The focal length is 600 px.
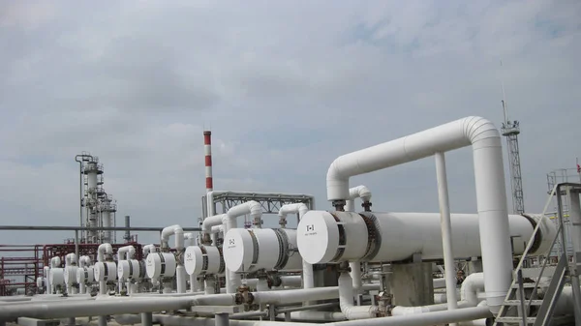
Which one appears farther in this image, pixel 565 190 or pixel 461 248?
pixel 461 248

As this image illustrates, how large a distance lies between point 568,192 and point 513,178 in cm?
3482

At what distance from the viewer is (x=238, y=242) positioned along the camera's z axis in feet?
52.5

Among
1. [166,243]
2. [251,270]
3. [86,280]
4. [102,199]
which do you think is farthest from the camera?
[102,199]

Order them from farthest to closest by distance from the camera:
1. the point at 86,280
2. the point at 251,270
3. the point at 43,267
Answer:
the point at 43,267, the point at 86,280, the point at 251,270

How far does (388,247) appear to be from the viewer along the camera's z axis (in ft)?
37.0

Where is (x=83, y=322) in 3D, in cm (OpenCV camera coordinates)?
(-544, 420, 1571)

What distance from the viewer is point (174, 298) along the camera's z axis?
10867mm

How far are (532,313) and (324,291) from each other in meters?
5.36

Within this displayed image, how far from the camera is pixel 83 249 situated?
123ft

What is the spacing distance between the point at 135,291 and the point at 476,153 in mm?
19921

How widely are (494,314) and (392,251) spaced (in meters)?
2.60

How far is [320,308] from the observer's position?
14062 mm

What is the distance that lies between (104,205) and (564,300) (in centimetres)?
4336

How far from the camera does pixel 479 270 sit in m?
14.1

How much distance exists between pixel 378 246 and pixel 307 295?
2367mm

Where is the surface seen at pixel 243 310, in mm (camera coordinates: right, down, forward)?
(-963, 3018, 12242)

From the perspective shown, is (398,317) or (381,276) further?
(381,276)

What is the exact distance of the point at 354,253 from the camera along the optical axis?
11.2 meters

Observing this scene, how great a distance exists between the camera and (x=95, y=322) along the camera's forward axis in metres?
16.6

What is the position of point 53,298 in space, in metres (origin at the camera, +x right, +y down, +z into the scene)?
(-8.01, 4.59, 20.20)

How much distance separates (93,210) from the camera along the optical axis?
46.6 meters

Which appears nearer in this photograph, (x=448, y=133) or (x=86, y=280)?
(x=448, y=133)
